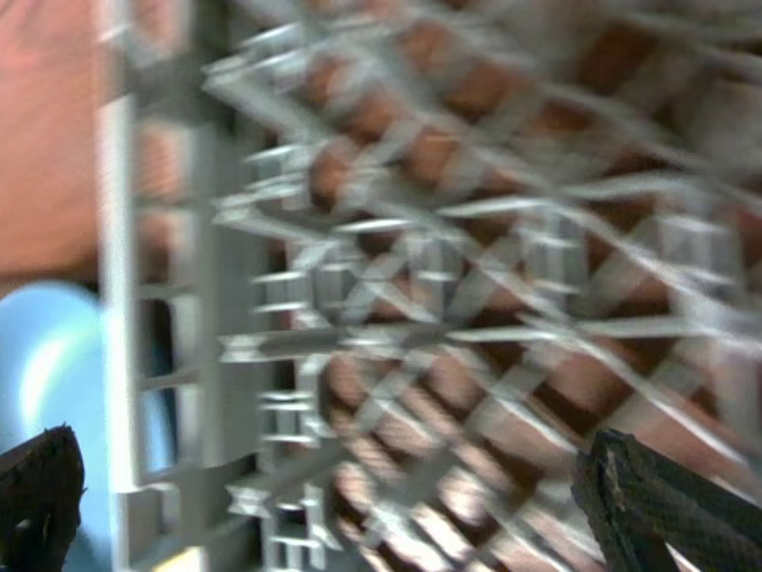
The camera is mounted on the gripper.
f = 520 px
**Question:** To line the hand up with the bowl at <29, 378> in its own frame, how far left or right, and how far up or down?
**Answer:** Left: 212 millimeters / down: 141 millimeters.

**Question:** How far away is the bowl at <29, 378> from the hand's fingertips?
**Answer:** 343 millimeters.

